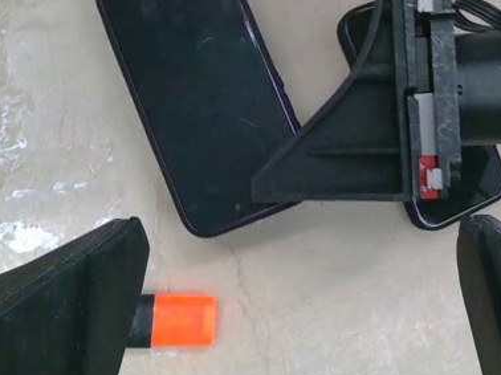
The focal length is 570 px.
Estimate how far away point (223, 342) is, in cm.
32.0
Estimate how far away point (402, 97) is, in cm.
26.3
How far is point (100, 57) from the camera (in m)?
0.32
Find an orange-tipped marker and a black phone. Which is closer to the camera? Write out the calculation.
Orange-tipped marker: pixel (174, 320), depth ≈ 29.8 cm
Black phone: pixel (182, 28), depth ≈ 33.0 cm
Depths: 29.8 < 33.0
Closer to the camera: orange-tipped marker
